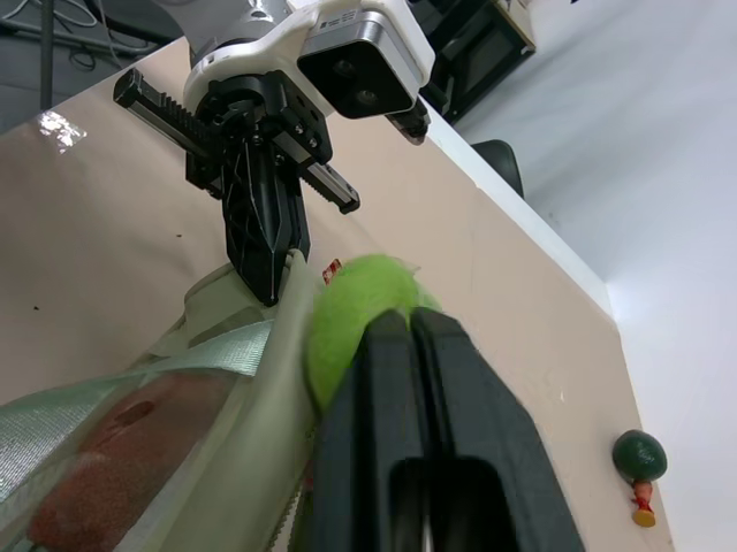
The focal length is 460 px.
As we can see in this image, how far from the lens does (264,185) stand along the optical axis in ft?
0.619

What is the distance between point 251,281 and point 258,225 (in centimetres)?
2.2

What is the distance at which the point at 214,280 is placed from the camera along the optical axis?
20.0 cm

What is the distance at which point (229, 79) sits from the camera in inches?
7.81

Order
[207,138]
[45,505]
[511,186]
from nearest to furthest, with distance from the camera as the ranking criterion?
[45,505] < [207,138] < [511,186]

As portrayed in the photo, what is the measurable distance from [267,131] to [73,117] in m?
0.195

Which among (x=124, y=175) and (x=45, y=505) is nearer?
(x=45, y=505)

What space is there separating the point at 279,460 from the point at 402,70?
156mm

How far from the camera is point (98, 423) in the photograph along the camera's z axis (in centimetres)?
14.8

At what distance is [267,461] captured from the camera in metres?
0.080

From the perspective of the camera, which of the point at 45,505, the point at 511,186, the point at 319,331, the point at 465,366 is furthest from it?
the point at 511,186

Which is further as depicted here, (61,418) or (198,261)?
(198,261)

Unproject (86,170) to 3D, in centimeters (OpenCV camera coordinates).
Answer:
(-18.0, -6.8, 29.1)

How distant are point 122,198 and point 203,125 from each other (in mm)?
141

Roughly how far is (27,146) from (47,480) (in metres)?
0.223

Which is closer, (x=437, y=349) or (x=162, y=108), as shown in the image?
(x=437, y=349)

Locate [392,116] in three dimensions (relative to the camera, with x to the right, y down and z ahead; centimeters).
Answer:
(1.3, -7.4, 21.3)

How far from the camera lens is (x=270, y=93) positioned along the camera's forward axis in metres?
0.190

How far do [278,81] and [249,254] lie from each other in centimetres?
7.6

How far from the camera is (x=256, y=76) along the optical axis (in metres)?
0.198

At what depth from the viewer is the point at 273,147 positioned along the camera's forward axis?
0.199 meters

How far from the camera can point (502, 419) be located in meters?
0.064

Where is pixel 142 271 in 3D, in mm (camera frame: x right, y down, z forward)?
(-138, -2, 280)
